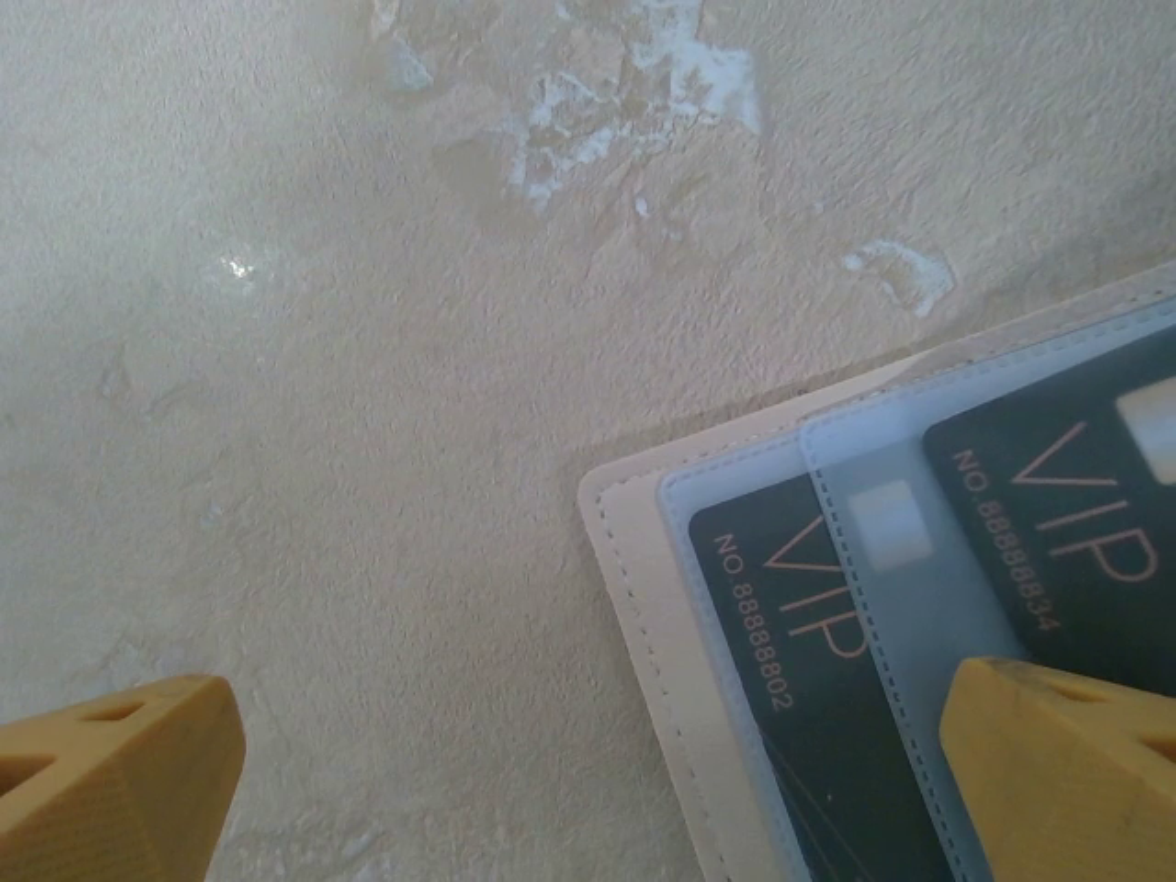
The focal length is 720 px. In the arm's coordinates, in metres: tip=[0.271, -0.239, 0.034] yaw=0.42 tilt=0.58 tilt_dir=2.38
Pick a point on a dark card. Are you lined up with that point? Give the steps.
Dark card: at (765, 550)
Spot straight below the gripper: (616, 664)
Offset right in the image ≈ 0.022 m
Offset up in the image ≈ 0.018 m
Image right, in the arm's axes = (cos(yaw), sin(yaw)) = (cos(0.42), sin(0.42)) = (0.913, 0.408)
Image up, in the arm's axes = (-sin(yaw), cos(yaw)) = (-0.408, 0.913)
Move = offset right · image right + offset up · image up = 0.022 · (0.913, 0.408) + 0.018 · (-0.408, 0.913) = (0.013, 0.025) m
Target = tip + move = (0.271, -0.239) + (0.013, 0.025) = (0.284, -0.214) m
Distance to move = √(0.013² + 0.025²) = 0.028 m
Lined up (within 0.02 m)? 0.028 ≥ 0.02, so no
